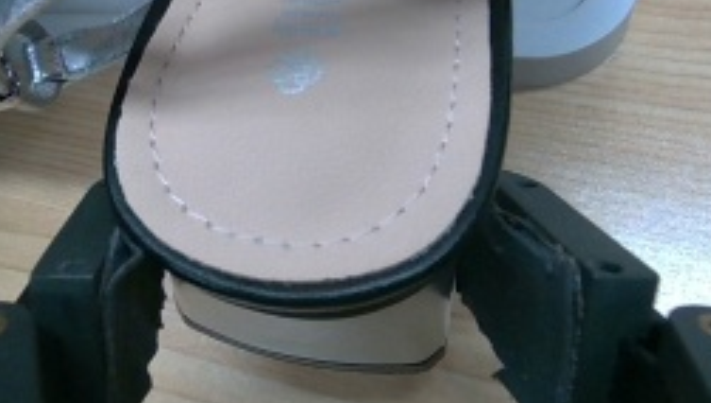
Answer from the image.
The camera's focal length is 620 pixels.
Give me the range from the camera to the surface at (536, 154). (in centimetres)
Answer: 14.6 cm.
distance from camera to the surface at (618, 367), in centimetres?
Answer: It's 7.5 cm away.
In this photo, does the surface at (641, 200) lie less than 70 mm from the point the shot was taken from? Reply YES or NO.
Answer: NO.
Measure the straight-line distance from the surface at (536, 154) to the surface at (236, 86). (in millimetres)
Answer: Around 84 mm, point to point.
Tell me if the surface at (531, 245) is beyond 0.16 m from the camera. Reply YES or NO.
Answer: NO.
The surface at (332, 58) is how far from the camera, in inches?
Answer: The surface at (332, 58) sits about 3.3 in away.
